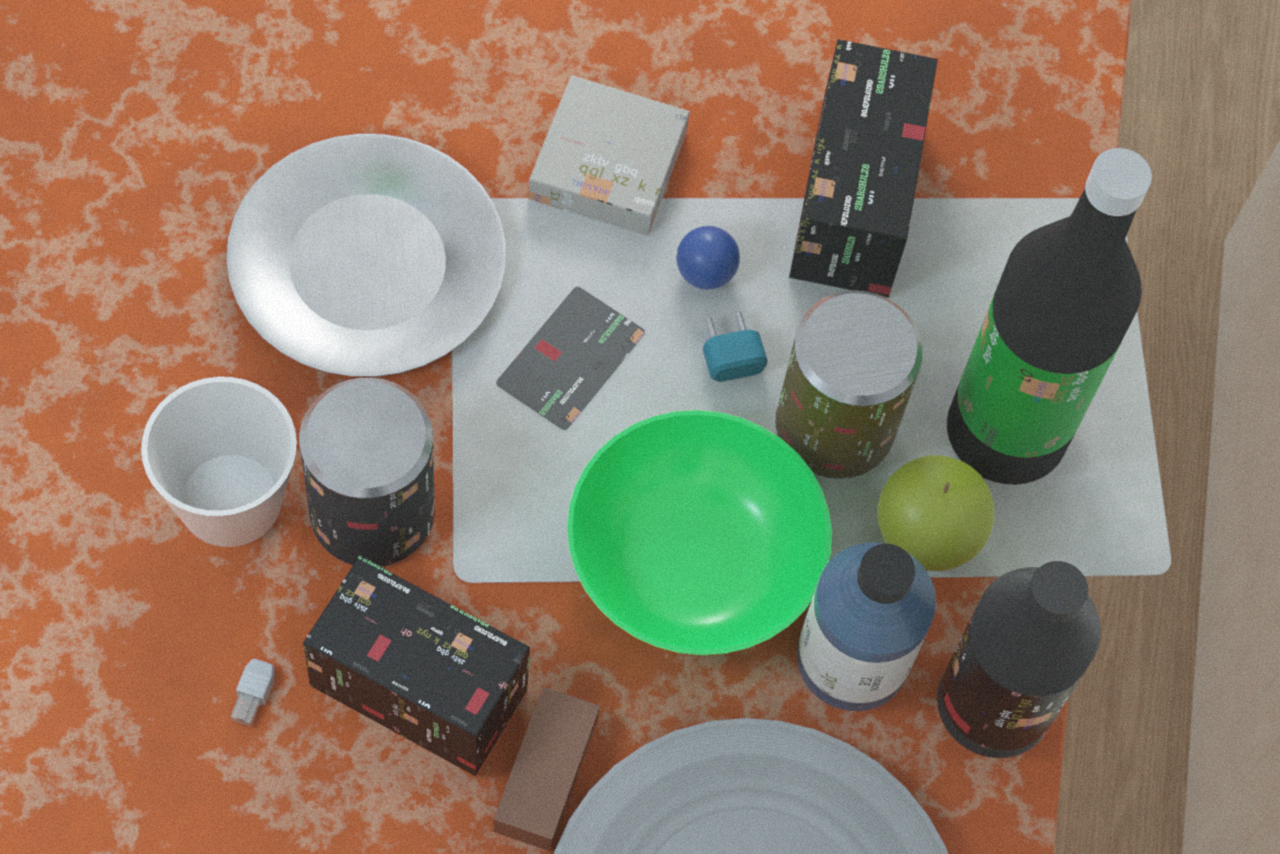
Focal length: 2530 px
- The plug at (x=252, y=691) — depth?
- roughly 1.44 m
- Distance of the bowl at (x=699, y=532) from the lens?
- roughly 1.51 m
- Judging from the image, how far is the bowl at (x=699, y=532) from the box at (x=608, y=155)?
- roughly 0.25 m
